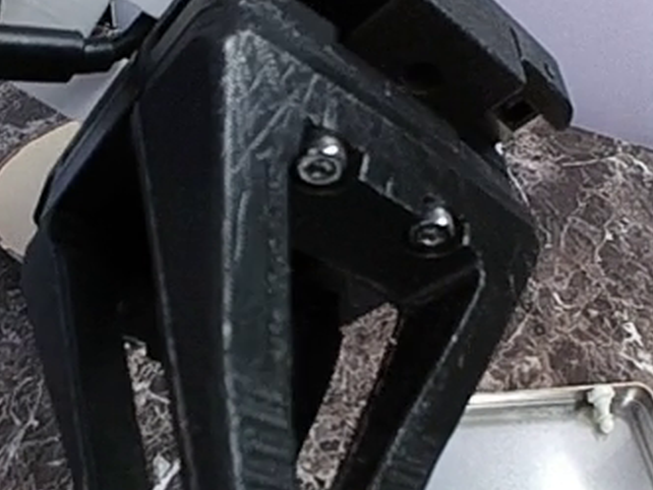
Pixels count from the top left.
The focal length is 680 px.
Input: Is it the case that the spot at <262, 61> lies farther from the camera than the spot at <81, 229>? (yes/no)
Output: No
Input: Is it the case that the spot at <63, 406> lies farther from the camera than the spot at <207, 144>? (yes/no)
Output: Yes
Input: Is it the case that the spot at <396, 56> lies farther from the camera than the spot at <622, 485>? (yes/no)
Output: No
Input: Tell me how far into the scene the spot at <498, 89> sits, measured from the camera. Measure in inches.
Output: 4.0
